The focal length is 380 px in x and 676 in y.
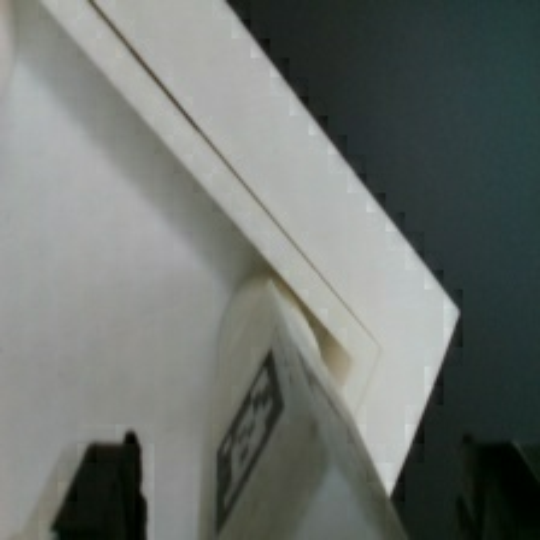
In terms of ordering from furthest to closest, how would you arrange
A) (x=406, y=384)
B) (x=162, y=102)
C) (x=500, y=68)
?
1. (x=500, y=68)
2. (x=406, y=384)
3. (x=162, y=102)

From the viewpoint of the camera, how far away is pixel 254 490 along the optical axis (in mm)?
69

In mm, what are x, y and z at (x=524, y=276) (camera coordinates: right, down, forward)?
(105, 2, 160)

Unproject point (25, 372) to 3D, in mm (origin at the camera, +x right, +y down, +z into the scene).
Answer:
(-87, 21, 133)

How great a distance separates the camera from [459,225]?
0.153 meters

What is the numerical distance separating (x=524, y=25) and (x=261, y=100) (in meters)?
0.112

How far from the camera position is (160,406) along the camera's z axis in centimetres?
14.2

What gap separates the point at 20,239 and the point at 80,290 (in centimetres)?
2.1

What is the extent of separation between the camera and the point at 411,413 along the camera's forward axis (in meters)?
0.127

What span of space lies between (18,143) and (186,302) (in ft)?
0.202

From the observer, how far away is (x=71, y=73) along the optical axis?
4.91 inches

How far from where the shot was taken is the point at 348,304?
0.120 metres

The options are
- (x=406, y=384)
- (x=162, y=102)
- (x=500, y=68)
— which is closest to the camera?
(x=162, y=102)

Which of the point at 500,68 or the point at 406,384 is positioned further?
the point at 500,68

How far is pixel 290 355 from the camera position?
0.084m

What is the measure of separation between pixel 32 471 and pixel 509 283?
190mm

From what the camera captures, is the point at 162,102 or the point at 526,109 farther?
the point at 526,109

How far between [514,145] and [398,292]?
7.2 centimetres

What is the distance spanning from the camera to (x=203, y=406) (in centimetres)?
14.4

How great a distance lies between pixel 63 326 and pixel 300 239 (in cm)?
8.5

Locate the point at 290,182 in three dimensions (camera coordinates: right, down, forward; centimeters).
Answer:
(0.5, -1.4, 11.3)

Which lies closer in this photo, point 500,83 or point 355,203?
point 355,203

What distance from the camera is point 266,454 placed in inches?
2.79
